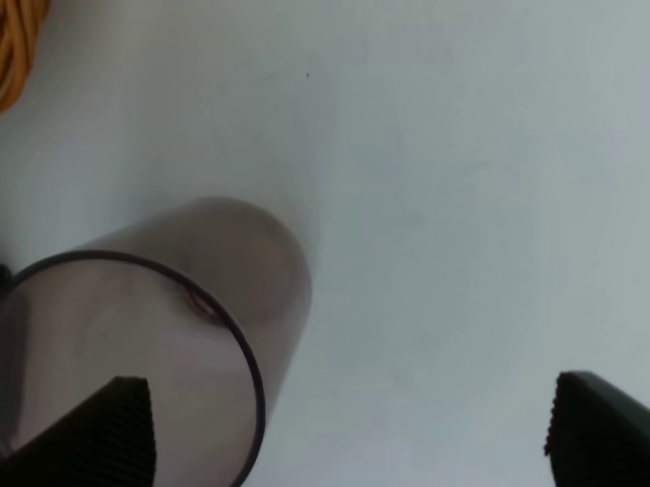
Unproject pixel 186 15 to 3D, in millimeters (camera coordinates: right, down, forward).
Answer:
(-48, -78, 217)

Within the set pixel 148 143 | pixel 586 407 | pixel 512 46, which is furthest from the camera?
pixel 148 143

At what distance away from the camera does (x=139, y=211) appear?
234 mm

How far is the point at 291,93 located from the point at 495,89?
0.222 feet

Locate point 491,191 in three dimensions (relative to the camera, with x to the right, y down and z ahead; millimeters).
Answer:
(56, -16, 209)

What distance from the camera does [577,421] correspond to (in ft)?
0.34

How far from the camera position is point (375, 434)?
0.24m

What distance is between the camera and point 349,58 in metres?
0.21

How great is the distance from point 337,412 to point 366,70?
12.6 cm

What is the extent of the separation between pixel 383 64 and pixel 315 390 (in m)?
0.12

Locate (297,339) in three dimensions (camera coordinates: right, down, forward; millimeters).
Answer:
(-10, 38, 231)

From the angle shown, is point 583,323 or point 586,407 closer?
point 586,407

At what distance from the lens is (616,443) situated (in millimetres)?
92

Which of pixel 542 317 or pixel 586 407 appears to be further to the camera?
pixel 542 317

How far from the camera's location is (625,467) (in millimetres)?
90

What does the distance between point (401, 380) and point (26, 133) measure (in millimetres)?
168

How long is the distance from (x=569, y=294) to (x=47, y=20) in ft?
0.68

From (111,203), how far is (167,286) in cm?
3.8

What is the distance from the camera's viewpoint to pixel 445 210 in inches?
8.40

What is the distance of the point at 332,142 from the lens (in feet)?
0.70

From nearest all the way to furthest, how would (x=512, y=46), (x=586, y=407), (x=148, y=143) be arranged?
(x=586, y=407)
(x=512, y=46)
(x=148, y=143)

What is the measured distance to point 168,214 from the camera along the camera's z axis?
0.746 ft

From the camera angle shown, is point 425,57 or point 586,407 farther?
point 425,57
